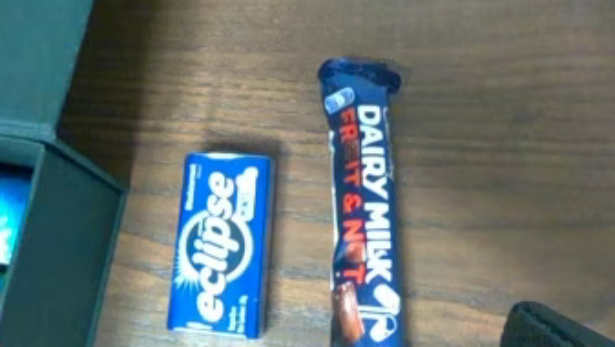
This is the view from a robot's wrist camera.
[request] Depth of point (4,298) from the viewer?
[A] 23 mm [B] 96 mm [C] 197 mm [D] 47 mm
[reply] C
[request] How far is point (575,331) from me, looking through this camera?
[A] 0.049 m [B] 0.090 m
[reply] B
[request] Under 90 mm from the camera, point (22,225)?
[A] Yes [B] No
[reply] B
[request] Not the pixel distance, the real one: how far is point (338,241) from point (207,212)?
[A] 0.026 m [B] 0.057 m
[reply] B
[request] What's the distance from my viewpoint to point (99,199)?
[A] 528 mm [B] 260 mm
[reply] B
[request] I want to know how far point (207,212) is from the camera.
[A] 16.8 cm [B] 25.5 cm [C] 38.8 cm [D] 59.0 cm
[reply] B
